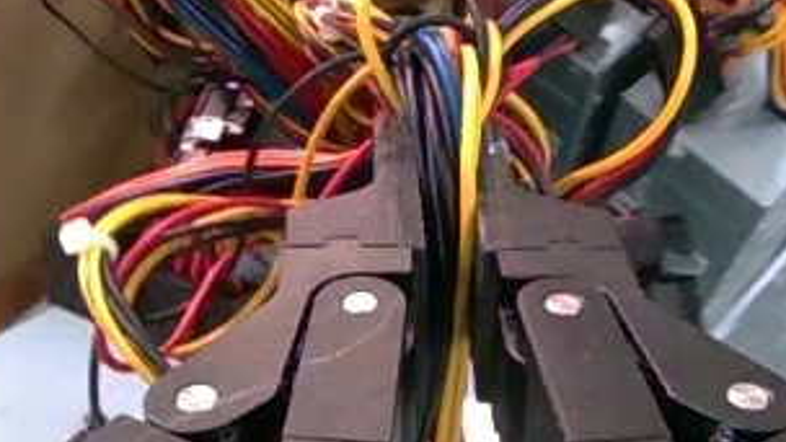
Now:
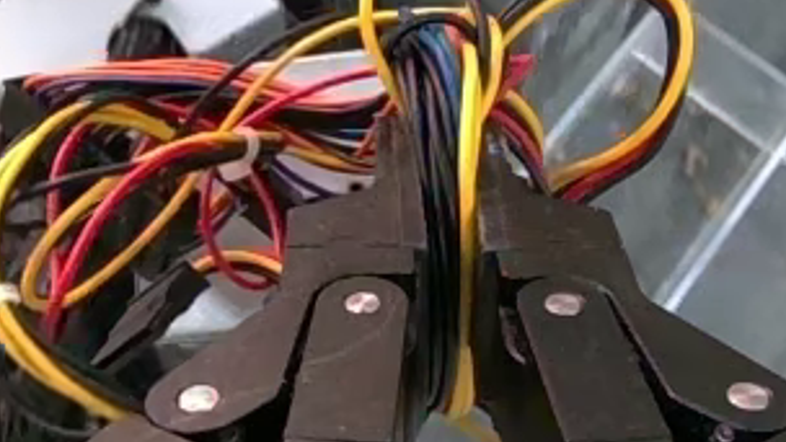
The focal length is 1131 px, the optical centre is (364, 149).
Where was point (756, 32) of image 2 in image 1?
hidden
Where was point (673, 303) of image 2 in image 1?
out of view
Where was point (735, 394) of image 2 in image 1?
on the gripper
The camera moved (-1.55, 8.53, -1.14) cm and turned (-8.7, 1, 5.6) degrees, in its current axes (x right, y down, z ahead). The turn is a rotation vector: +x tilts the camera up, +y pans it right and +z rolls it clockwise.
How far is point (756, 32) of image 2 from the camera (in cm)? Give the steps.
Same point in image 1: hidden, so can't triangulate
Estimated depth ≈ 51.0 cm
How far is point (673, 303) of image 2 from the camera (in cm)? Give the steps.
Same point in image 1: out of view, so can't triangulate
Estimated depth ≈ 45.8 cm
